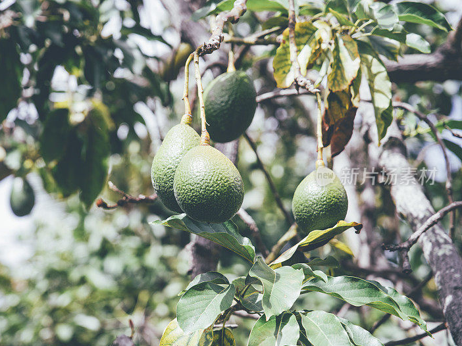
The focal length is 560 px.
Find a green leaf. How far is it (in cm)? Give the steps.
Pixel: (368, 296)
Edges: (312, 281), (424, 321)
Span in the image = √((424 − 312)² + (321 − 281)²) = 119 px
True span ≈ 11.4 cm
Distance = focal length × true span / span in the image = 560 × 11.4 / 119 = 53.6 cm
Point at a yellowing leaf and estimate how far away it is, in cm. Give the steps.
Pixel: (303, 53)
Edges: (277, 85), (311, 23)
Span in the image = √((311 − 277)² + (85 − 23)²) = 71 px
True span ≈ 8.6 cm
Distance = focal length × true span / span in the image = 560 × 8.6 / 71 = 67.8 cm
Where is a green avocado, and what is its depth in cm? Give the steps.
Pixel: (171, 162)
Edges: (160, 200), (183, 123)
Span in the image = √((183 − 160)² + (200 − 123)²) = 80 px
True span ≈ 8.5 cm
Distance = focal length × true span / span in the image = 560 × 8.5 / 80 = 59.5 cm
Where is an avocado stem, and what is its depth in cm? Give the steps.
Pixel: (201, 100)
Edges: (195, 50), (205, 144)
Span in the image = √((205 − 195)² + (144 − 50)²) = 95 px
True span ≈ 9.5 cm
Distance = focal length × true span / span in the image = 560 × 9.5 / 95 = 56.0 cm
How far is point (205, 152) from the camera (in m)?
0.56
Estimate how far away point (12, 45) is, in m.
0.97
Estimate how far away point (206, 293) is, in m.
0.54
